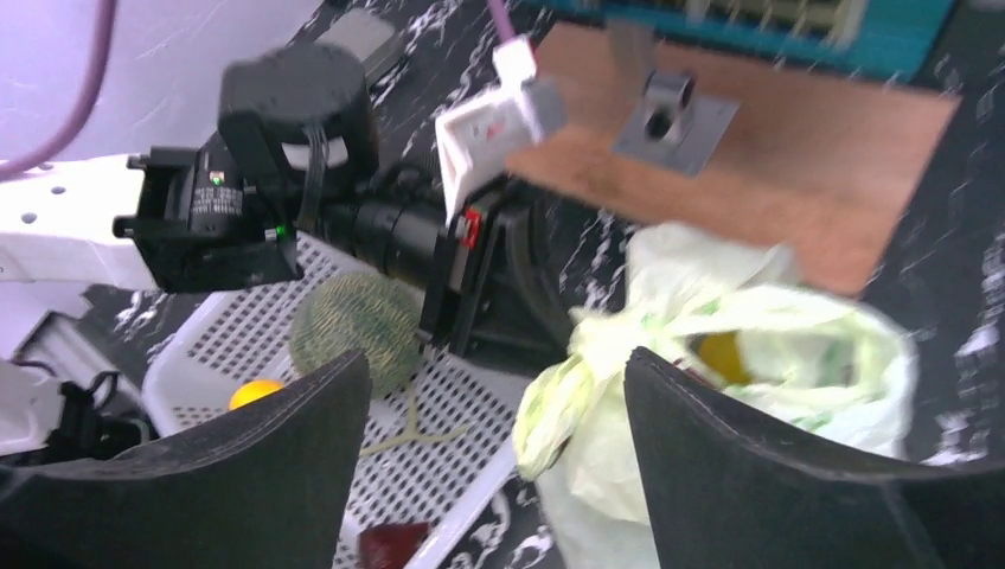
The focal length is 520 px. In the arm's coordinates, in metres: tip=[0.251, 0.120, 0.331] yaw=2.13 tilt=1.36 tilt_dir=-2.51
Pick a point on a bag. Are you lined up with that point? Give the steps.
Bag: at (759, 356)
Where the gripper would land if it went straight down: (625, 482)
Offset right in the picture ≈ 0.095 m
Offset up in the picture ≈ 0.040 m
Picture right, in the arm's axes = (cos(yaw), sin(yaw)) = (cos(2.13), sin(2.13)) = (-0.531, 0.848)
Picture up, in the arm's axes = (-sin(yaw), cos(yaw)) = (-0.848, -0.531)
Move = offset right × picture right + offset up × picture up = 0.095 × (-0.531, 0.848) + 0.040 × (-0.848, -0.531) = (-0.084, 0.059) m
Target = tip + move = (0.251, 0.120) + (-0.084, 0.059) = (0.167, 0.179) m
Distance to move = √((-0.084)² + 0.059²) = 0.103 m
Lined up (within 0.02 m)? 0.103 ≥ 0.02, so no
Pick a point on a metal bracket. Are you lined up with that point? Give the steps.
Metal bracket: at (670, 114)
Where the gripper would land if it went straight down: (625, 482)
Offset right in the picture ≈ 0.089 m
Offset up in the picture ≈ 0.323 m
Picture right, in the arm's axes = (cos(yaw), sin(yaw)) = (cos(2.13), sin(2.13)) = (-0.531, 0.848)
Picture up, in the arm's axes = (-sin(yaw), cos(yaw)) = (-0.848, -0.531)
Move = offset right × picture right + offset up × picture up = 0.089 × (-0.531, 0.848) + 0.323 × (-0.848, -0.531) = (-0.321, -0.096) m
Target = tip + move = (0.251, 0.120) + (-0.321, -0.096) = (-0.070, 0.024) m
Distance to move = √((-0.321)² + (-0.096)²) = 0.335 m
Lined up (within 0.02 m)? 0.335 ≥ 0.02, so no
